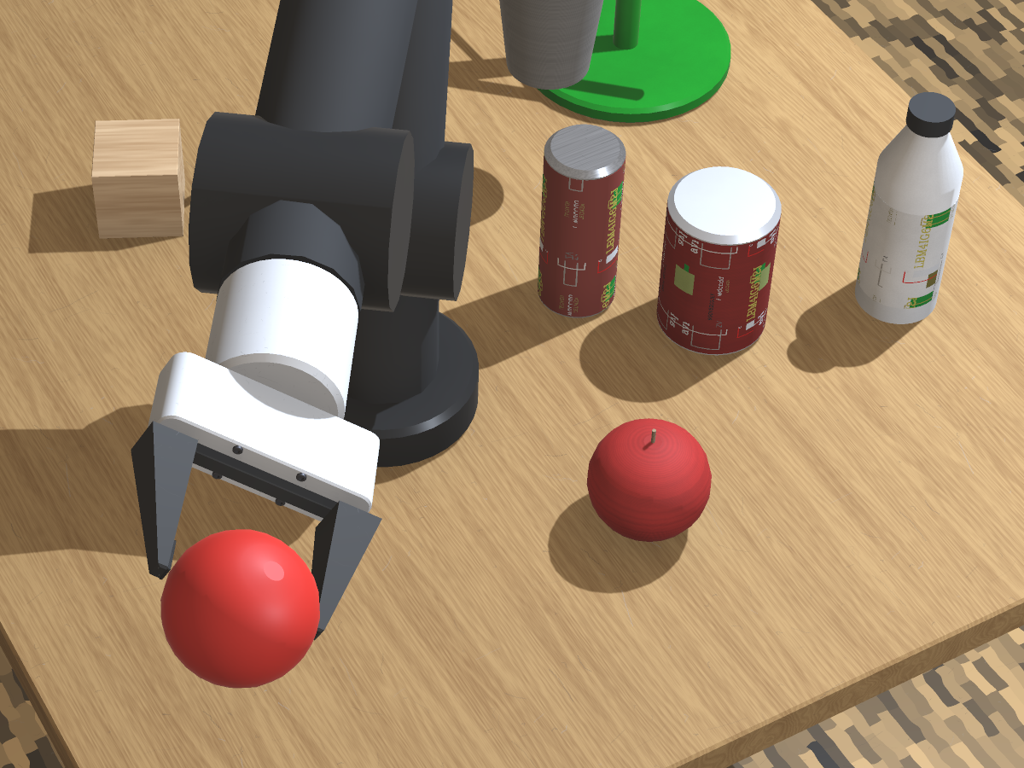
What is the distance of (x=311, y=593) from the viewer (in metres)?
1.116

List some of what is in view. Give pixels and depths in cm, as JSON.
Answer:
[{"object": "bottle", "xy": [910, 215], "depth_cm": 162.0}]

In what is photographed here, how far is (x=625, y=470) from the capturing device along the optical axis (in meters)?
1.509

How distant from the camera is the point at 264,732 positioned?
1.448m

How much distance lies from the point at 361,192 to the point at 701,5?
0.704 metres

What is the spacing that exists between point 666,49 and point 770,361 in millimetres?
316

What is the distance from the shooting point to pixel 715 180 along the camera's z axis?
162.3 centimetres

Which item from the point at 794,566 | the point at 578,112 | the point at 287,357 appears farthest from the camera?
the point at 578,112

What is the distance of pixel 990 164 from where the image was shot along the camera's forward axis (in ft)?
8.919

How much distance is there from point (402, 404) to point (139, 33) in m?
0.463

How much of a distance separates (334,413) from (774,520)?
44.1cm

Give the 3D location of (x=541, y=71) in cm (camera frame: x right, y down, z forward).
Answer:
(2.0, -21.1, 167.8)

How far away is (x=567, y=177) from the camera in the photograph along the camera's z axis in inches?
62.72

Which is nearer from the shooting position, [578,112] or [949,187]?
[949,187]

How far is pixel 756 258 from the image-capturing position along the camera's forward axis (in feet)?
5.266

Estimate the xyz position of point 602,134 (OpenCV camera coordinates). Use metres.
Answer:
(0.058, -0.162, 1.615)

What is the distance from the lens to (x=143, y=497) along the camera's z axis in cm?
114.5
